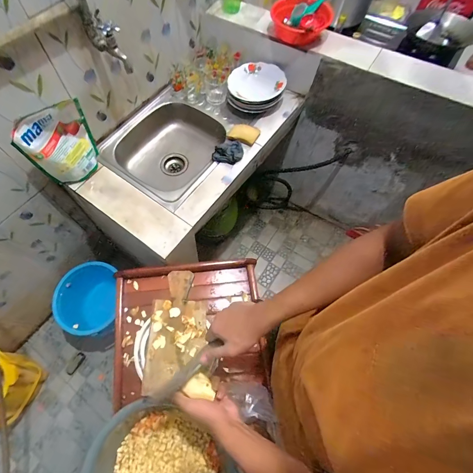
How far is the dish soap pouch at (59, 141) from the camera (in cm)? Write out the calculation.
Edge pixels: (40, 110), (70, 184)
Real span ≈ 23.9 cm
Span in pixels = √((70 − 40)² + (184 − 110)²) = 80 px
Focal length ≈ 270 px
Depth = focal length × real span ÷ span in pixels = 270 × 23.9 ÷ 80 = 80.7 cm
